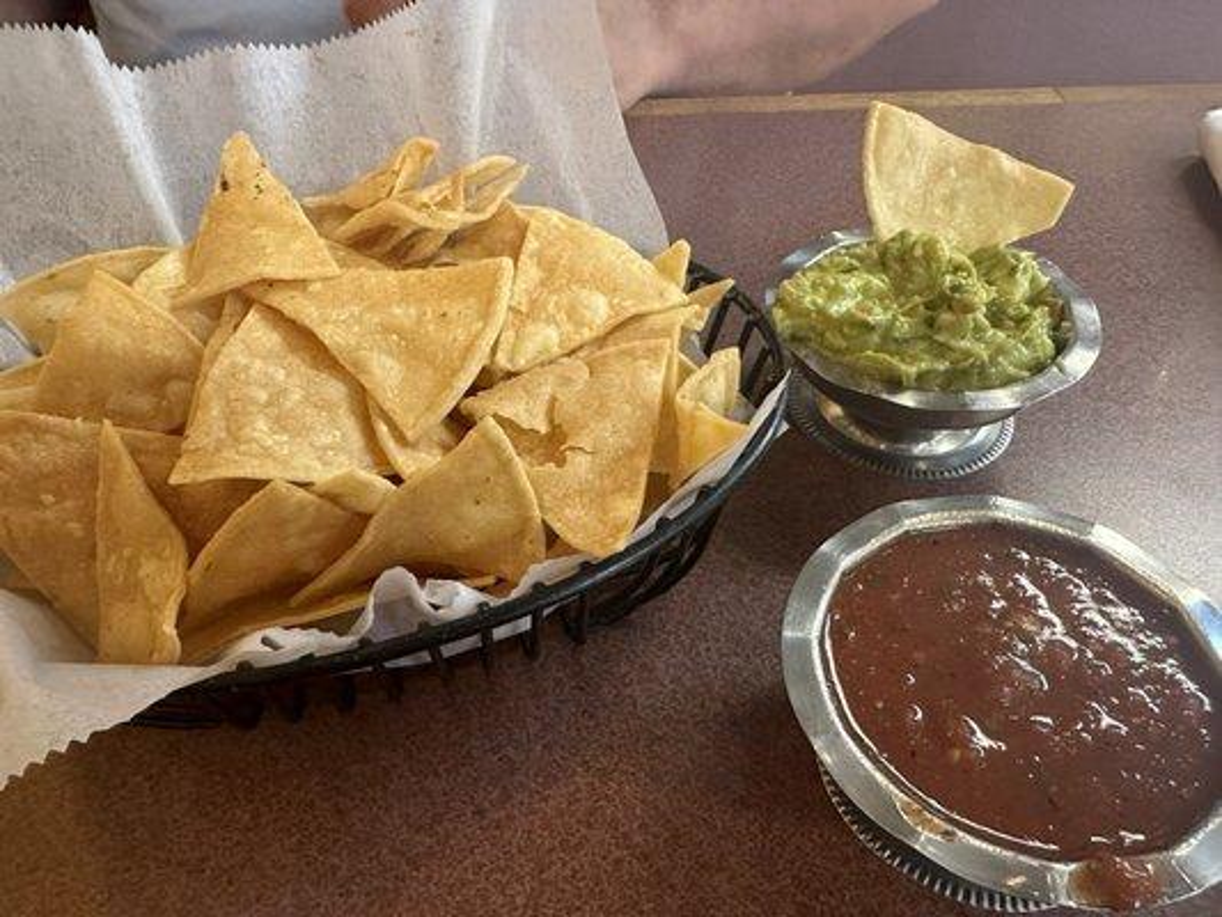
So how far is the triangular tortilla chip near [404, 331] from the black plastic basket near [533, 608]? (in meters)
About 0.093 m.
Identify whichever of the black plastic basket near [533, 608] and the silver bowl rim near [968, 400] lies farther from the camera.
The silver bowl rim.
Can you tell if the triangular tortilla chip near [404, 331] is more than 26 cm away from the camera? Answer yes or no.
Yes.
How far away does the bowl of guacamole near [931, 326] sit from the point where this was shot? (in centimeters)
About 45.8 cm.
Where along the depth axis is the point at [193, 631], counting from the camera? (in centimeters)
About 38.8 cm.
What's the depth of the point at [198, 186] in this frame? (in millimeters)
About 478 mm.
